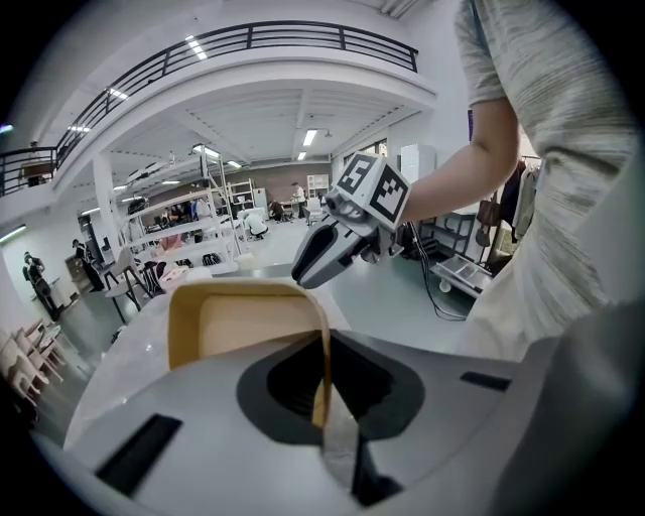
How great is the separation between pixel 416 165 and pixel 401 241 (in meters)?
1.201

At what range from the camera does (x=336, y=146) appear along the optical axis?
484.0 cm

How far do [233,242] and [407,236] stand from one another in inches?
111.70

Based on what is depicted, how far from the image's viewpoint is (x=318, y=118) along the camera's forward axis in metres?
2.654

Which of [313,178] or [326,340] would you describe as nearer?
[326,340]

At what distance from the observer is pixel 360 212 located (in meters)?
0.172

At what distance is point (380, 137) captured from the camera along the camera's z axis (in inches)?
121.21

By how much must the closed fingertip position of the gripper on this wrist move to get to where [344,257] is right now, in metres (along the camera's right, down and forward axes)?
(0.019, -0.054, 0.082)

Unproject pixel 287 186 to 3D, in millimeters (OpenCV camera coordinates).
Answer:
(-1355, -2763, 5486)

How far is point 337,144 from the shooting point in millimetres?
4612

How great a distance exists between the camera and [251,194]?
5311mm

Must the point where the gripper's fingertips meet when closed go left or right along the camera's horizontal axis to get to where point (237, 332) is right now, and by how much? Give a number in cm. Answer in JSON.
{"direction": "left", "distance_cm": 9.5}

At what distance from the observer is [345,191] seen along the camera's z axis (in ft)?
0.566

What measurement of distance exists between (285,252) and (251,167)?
164.16 inches

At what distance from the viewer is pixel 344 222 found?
196 mm

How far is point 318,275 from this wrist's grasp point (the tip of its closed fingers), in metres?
0.094

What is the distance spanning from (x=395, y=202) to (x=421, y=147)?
2.651 m

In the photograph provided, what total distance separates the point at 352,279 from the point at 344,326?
162.2 cm

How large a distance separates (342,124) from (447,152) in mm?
2657

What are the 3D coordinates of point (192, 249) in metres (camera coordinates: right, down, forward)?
(-2.023, -0.136, 1.945)

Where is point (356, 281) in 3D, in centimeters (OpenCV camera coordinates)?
(41.4, 29.2, 183.5)

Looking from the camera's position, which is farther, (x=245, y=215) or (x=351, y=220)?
(x=245, y=215)

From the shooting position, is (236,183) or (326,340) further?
(236,183)

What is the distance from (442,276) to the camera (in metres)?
1.297

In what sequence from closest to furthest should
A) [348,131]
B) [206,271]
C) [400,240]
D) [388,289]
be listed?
[206,271] → [388,289] → [400,240] → [348,131]

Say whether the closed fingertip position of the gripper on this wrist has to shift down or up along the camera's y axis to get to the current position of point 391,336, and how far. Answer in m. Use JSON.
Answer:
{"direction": "down", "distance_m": 0.579}

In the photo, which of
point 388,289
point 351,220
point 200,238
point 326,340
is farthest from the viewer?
point 200,238
